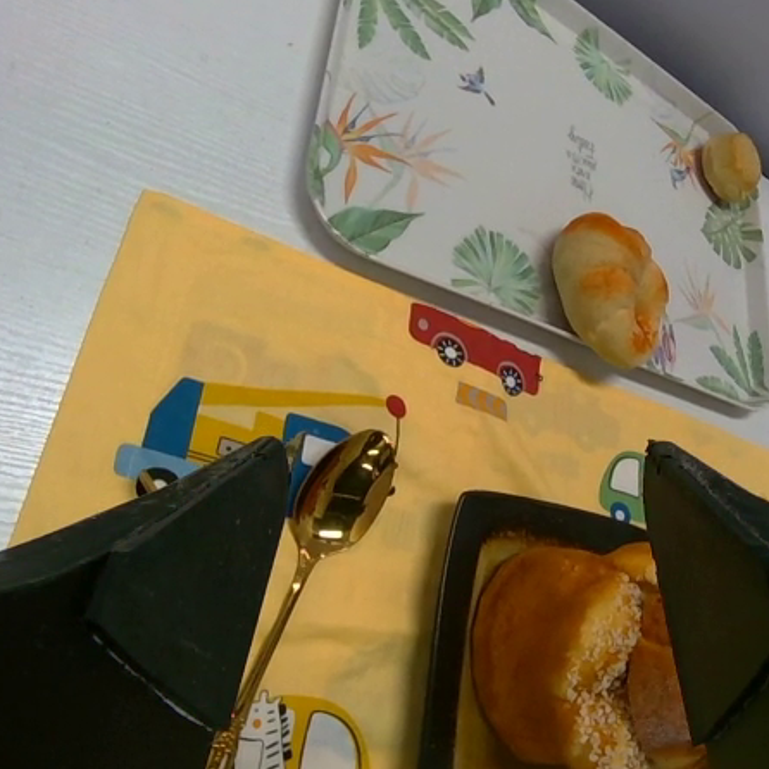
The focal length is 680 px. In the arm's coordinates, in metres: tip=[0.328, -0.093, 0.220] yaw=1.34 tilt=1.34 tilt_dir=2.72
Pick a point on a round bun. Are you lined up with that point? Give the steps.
Round bun: pixel (612, 287)
Where the gripper would land if lowered vertically: (193, 550)
Gap right in the image ≈ 0.211 m
Gap up in the image ≈ 0.177 m
Image right, in the arm's axes = (cos(yaw), sin(yaw)) = (cos(1.34), sin(1.34)) = (0.229, 0.973)
Image up, in the arm's axes = (-sin(yaw), cos(yaw)) = (-0.973, 0.229)
Move = gap right * image right + gap up * image up = 0.211 * (0.229, 0.973) + 0.177 * (-0.973, 0.229) = (-0.124, 0.246) m
New position = tip + move = (0.328, -0.093) + (-0.124, 0.246) = (0.204, 0.153) m
Distance to move = sqrt((-0.124)^2 + 0.246^2) = 0.275 m
Lined up (within 0.02 m)? 0.275 >= 0.02, so no
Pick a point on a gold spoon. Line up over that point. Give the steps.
Gold spoon: pixel (345, 492)
Where the gripper would land if lowered vertically: (193, 550)
Gap right in the image ≈ 0.057 m
Gap up in the image ≈ 0.030 m
Image right, in the arm's axes = (cos(yaw), sin(yaw)) = (cos(1.34), sin(1.34)) = (0.229, 0.973)
Image up, in the arm's axes = (-sin(yaw), cos(yaw)) = (-0.973, 0.229)
Move = gap right * image right + gap up * image up = 0.057 * (0.229, 0.973) + 0.030 * (-0.973, 0.229) = (-0.016, 0.062) m
New position = tip + move = (0.328, -0.093) + (-0.016, 0.062) = (0.312, -0.031) m
Distance to move = sqrt((-0.016)^2 + 0.062^2) = 0.064 m
Lined up before the move (within 0.02 m)? 0.064 >= 0.02, so no
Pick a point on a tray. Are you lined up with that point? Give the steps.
Tray: pixel (487, 114)
Where the gripper would land if lowered vertically: (193, 550)
Gap right in the image ≈ 0.140 m
Gap up in the image ≈ 0.308 m
Image right, in the arm's axes = (cos(yaw), sin(yaw)) = (cos(1.34), sin(1.34)) = (0.229, 0.973)
Image up, in the arm's axes = (-sin(yaw), cos(yaw)) = (-0.973, 0.229)
Move = gap right * image right + gap up * image up = 0.140 * (0.229, 0.973) + 0.308 * (-0.973, 0.229) = (-0.268, 0.207) m
New position = tip + move = (0.328, -0.093) + (-0.268, 0.207) = (0.060, 0.114) m
Distance to move = sqrt((-0.268)^2 + 0.207^2) = 0.339 m
Lined up (within 0.02 m)? 0.339 >= 0.02, so no
